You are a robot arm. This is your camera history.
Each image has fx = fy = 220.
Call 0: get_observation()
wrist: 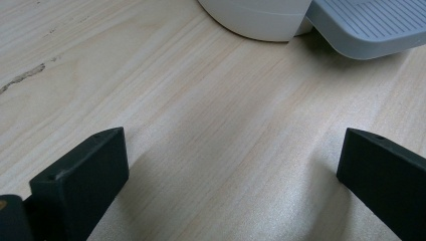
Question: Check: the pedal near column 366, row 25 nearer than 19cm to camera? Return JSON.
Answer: {"result": true}

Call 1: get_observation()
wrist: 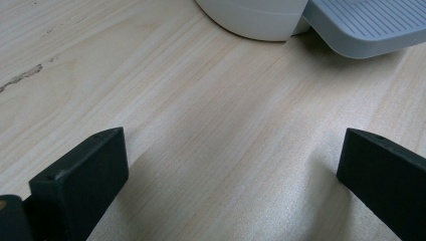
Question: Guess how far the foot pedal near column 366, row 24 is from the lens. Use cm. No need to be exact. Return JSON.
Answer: {"result_cm": 10}

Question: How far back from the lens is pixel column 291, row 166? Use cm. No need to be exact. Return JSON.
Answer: {"result_cm": 10}

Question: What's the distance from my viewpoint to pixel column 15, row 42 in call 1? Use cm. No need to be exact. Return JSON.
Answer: {"result_cm": 14}

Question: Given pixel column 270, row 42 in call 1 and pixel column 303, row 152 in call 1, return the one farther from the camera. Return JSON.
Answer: {"result": "pixel column 270, row 42 in call 1"}

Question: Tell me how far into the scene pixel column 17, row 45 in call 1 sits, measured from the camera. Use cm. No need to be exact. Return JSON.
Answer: {"result_cm": 13}

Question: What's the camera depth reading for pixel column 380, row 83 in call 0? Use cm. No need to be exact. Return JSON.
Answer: {"result_cm": 12}

